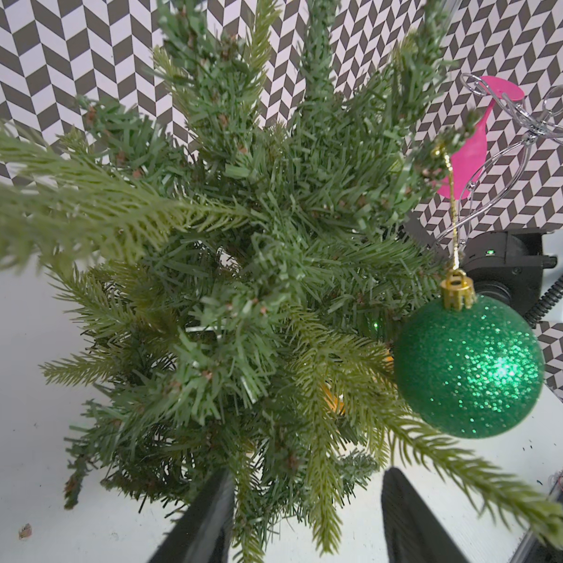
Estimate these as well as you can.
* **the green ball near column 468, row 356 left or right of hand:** right
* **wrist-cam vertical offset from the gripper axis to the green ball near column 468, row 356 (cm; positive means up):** 1.3
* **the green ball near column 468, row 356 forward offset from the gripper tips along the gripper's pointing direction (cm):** 3.7
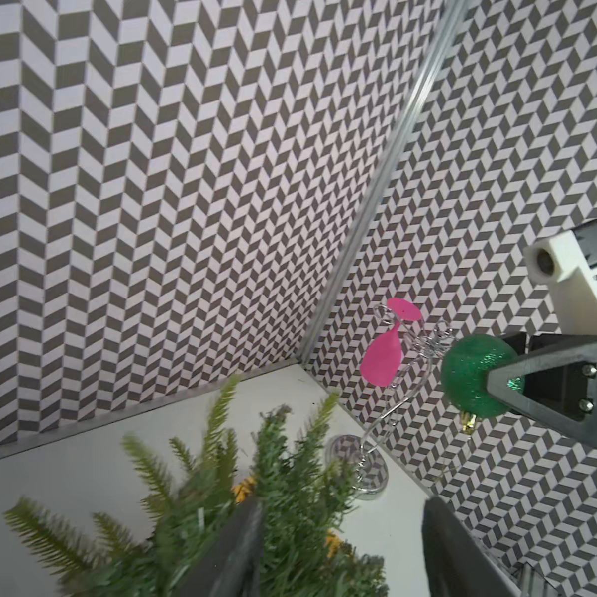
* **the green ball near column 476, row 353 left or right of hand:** right
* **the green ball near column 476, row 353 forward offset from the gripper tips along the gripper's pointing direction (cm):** 12.3
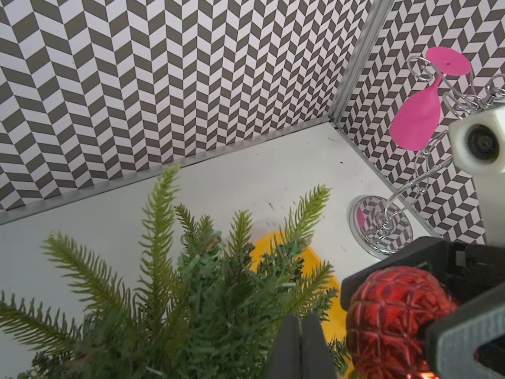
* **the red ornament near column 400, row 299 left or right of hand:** right
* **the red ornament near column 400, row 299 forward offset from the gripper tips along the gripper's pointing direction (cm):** 1.8
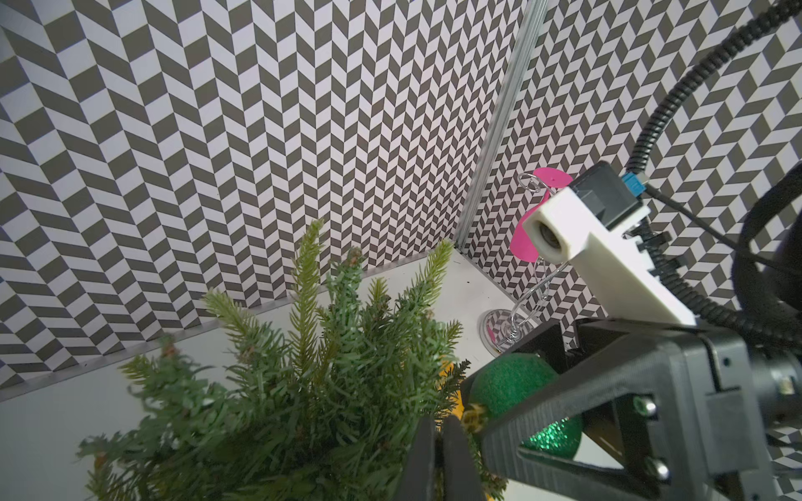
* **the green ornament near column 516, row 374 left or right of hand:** right
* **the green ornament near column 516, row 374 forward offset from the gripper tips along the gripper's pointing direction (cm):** 3.3
